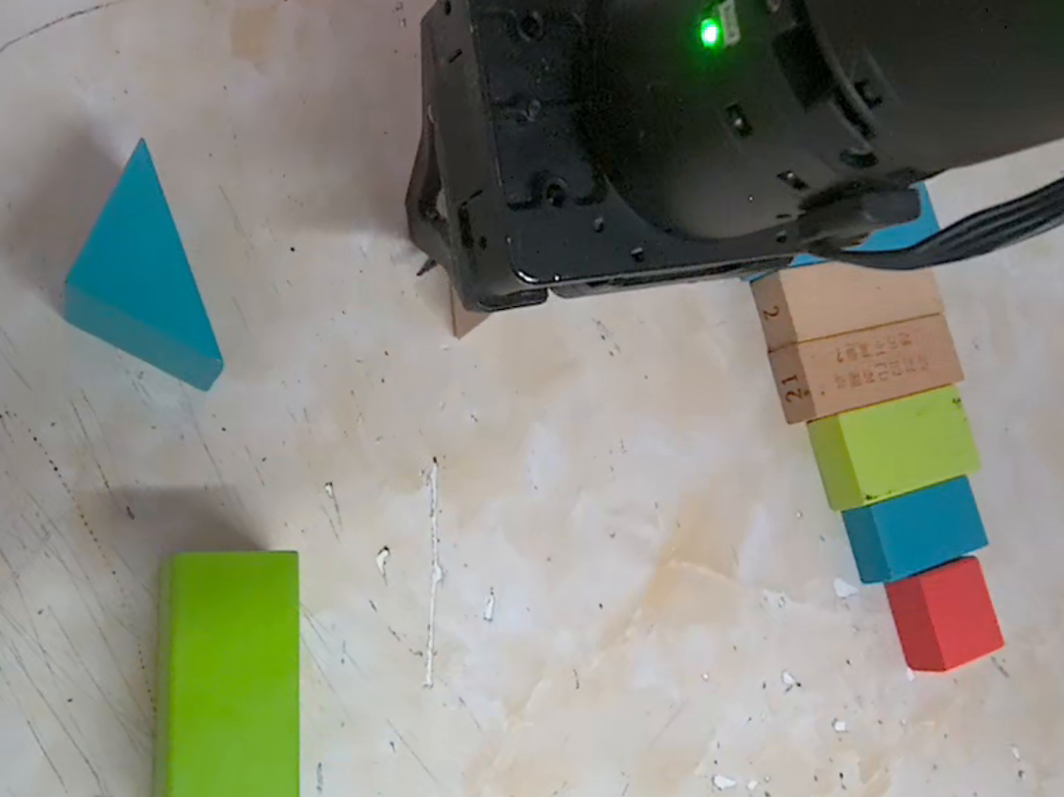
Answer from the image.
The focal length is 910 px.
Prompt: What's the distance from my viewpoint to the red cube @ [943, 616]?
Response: 30.3 cm.

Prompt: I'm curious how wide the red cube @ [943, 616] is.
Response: 3.4 cm.

